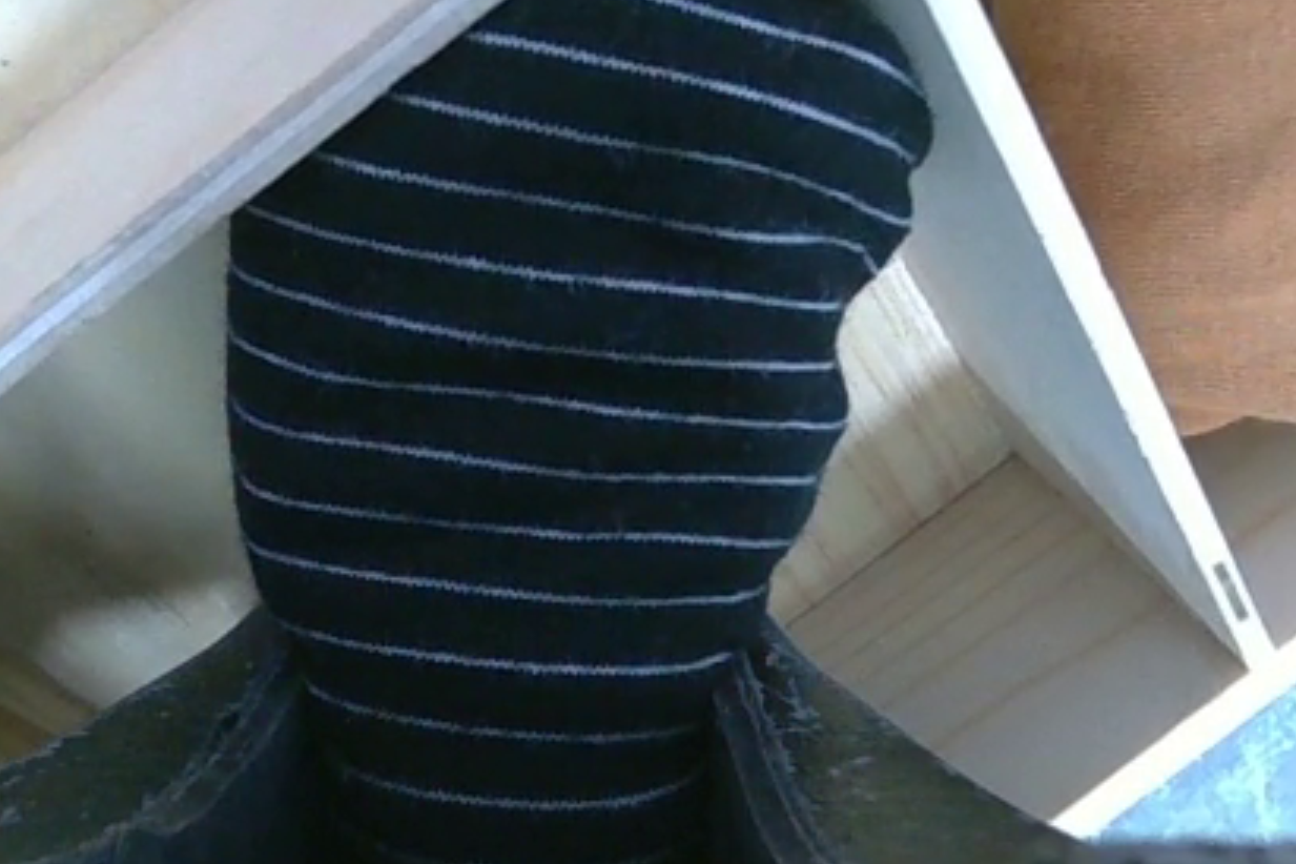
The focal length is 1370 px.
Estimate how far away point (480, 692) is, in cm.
9.9
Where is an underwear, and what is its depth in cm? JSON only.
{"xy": [553, 471], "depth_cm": 9.7}
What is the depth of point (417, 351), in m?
0.094
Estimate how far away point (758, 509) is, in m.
0.103
